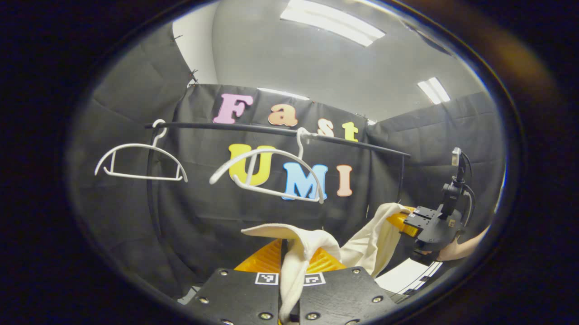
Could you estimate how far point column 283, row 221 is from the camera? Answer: 90.7cm.
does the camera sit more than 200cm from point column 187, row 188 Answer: No.
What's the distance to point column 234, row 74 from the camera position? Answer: 206.9cm.
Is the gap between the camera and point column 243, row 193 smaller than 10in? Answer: No.
